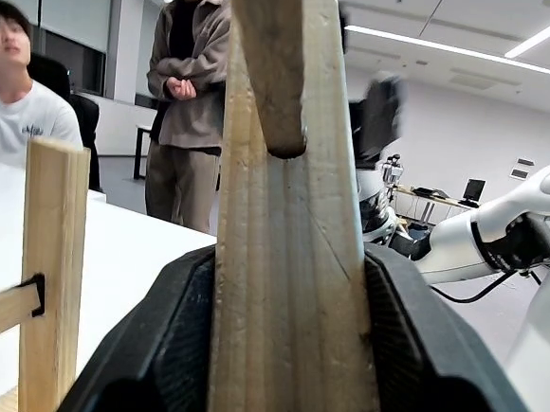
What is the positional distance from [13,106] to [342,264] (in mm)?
1288

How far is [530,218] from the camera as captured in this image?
254mm

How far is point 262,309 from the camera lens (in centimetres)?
7.2

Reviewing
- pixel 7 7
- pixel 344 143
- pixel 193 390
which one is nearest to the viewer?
pixel 193 390

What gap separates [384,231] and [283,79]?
34.2cm

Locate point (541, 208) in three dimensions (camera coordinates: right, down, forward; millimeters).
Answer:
(230, 3, 244)

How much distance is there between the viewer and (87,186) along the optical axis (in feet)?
0.684

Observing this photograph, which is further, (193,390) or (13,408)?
(13,408)

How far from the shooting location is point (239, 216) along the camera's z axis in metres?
0.082

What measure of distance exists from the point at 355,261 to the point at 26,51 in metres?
1.268

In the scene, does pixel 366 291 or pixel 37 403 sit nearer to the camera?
pixel 366 291

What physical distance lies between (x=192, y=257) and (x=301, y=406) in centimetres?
4.8

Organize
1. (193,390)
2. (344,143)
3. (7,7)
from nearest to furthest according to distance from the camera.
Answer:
(193,390) → (344,143) → (7,7)

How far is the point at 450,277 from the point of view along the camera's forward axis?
12.57 inches

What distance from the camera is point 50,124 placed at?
1.019m

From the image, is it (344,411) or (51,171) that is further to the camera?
(51,171)

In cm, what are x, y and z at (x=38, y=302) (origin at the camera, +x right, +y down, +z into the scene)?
(-16.3, 6.7, 19.6)

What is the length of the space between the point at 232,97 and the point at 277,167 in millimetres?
33

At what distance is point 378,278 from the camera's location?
6.7 cm

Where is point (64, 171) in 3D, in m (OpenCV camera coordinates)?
(-0.136, -0.022, 0.191)

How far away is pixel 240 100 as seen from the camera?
0.101 metres

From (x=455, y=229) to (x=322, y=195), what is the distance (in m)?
0.296

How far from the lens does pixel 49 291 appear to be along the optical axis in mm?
197
